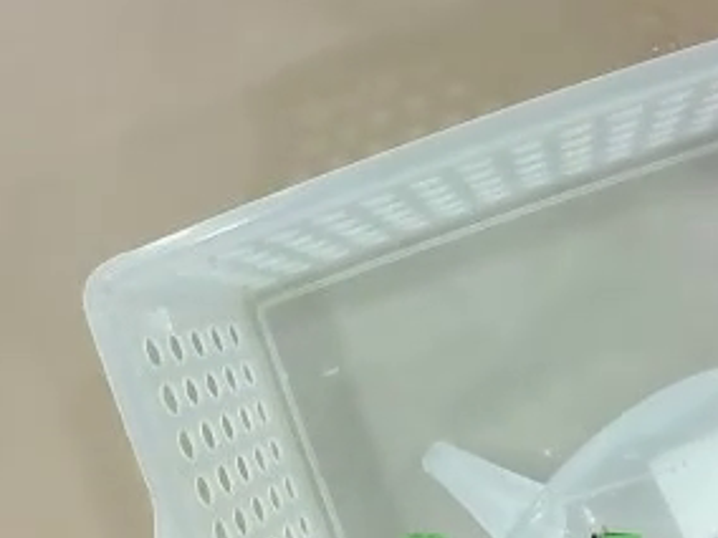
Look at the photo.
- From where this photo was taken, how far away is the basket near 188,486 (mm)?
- 211 millimetres
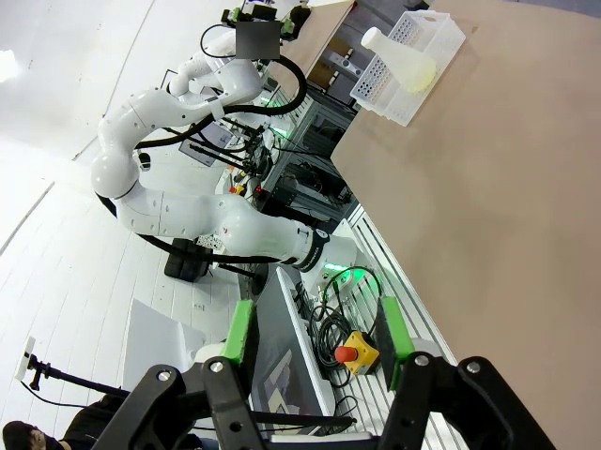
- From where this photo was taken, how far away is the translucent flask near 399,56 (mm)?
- 617 millimetres
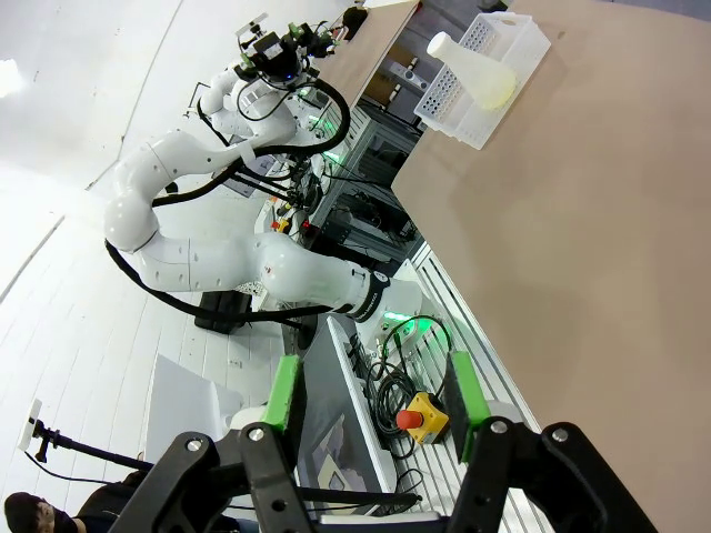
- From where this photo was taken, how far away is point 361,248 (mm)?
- 2248 millimetres
